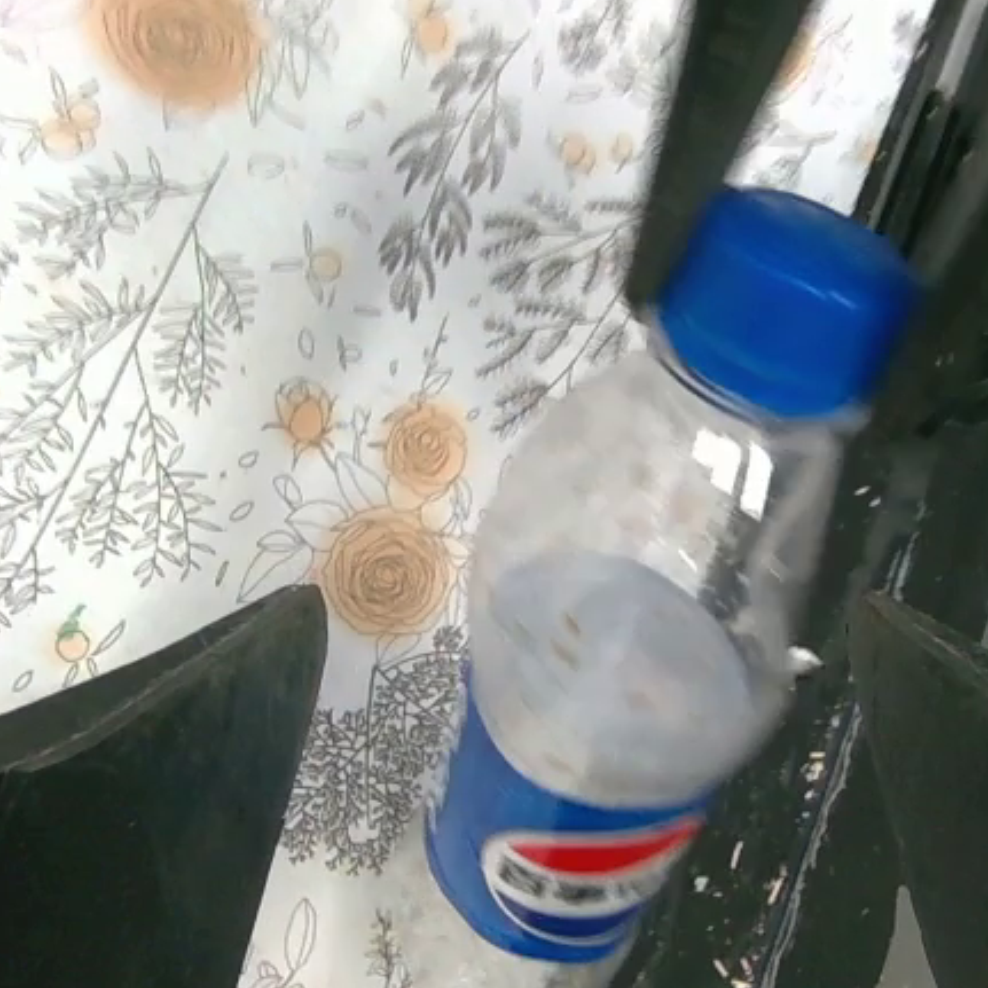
**Question:** To centre the blue cap seen at 785,301 in the photo, should the blue cap seen at 785,301 be slid left or right, as seen from the camera?
**Answer:** left

**Question:** If the photo were rotated 90 degrees clockwise, which would be further left: the blue cap seen at 785,301 or the bottle seen at 652,528?
**Answer:** the bottle

